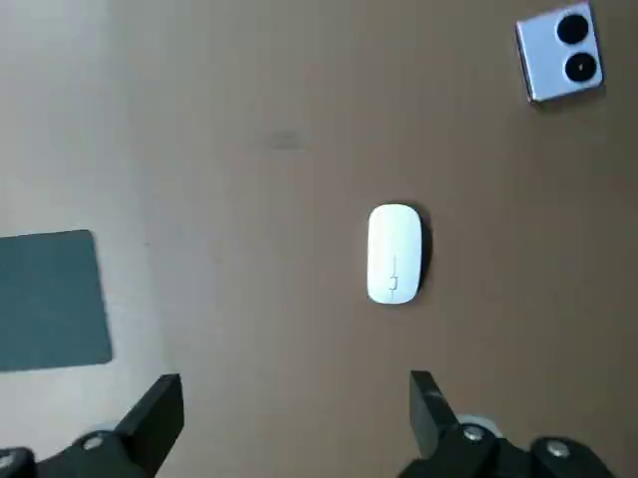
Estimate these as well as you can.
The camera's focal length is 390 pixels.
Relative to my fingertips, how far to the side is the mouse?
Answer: 3.5 in to the right.
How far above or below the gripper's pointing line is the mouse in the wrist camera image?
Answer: 0.5 in up.
